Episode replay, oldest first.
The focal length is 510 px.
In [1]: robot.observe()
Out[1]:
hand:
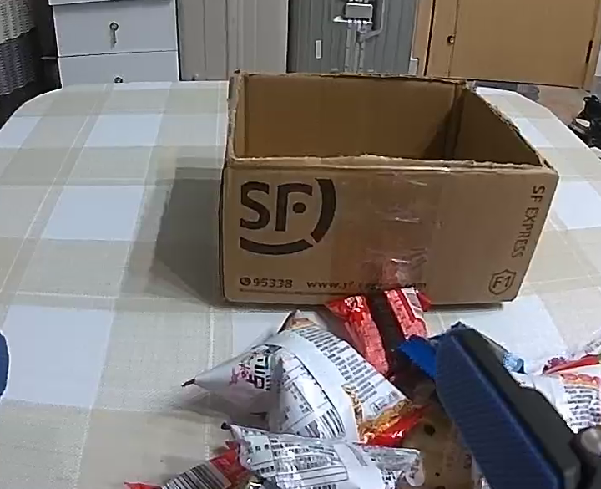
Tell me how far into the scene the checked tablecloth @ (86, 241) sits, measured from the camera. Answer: 41.0 centimetres.
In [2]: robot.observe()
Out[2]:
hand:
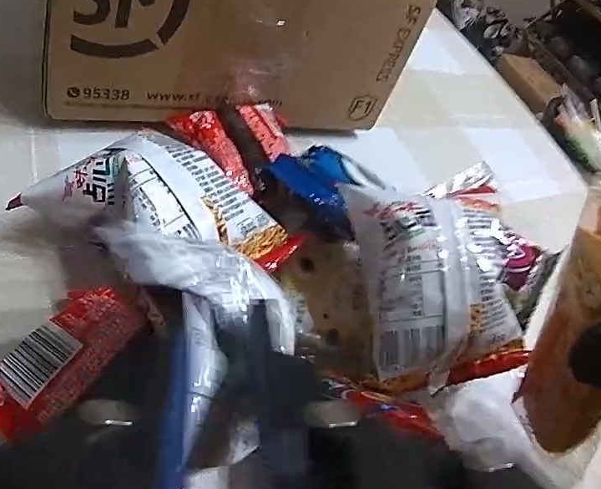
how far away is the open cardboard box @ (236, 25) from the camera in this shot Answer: 24.3 centimetres.
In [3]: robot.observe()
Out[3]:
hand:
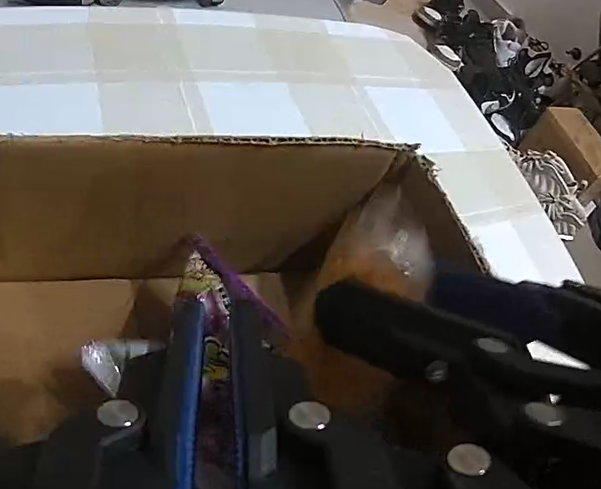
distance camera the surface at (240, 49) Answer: 45.4 centimetres.
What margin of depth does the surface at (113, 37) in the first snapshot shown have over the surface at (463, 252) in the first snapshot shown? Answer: 117.8 centimetres.
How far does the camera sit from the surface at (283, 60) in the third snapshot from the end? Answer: 163.1 centimetres.
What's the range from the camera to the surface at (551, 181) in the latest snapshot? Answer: 150.5 centimetres.
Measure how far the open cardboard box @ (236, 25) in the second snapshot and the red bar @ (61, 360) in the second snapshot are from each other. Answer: 18.0 centimetres.
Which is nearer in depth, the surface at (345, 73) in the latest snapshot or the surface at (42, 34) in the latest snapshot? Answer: The surface at (42, 34) in the latest snapshot.
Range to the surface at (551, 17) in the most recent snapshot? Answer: 213.5 centimetres.
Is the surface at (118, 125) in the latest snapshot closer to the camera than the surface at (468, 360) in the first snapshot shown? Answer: No.
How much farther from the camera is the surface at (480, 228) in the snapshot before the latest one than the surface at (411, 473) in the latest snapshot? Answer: 12.9 centimetres.
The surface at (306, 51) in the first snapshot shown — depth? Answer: 162.3 centimetres.
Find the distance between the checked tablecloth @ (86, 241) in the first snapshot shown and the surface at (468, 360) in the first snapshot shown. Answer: 37.6 centimetres.
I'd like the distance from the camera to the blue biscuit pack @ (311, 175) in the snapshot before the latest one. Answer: 24.2 centimetres.
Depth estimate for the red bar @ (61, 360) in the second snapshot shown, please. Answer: 16.1 centimetres.
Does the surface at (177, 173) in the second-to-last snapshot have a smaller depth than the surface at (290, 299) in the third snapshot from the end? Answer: Yes.
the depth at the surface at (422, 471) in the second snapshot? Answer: 7.0 centimetres.
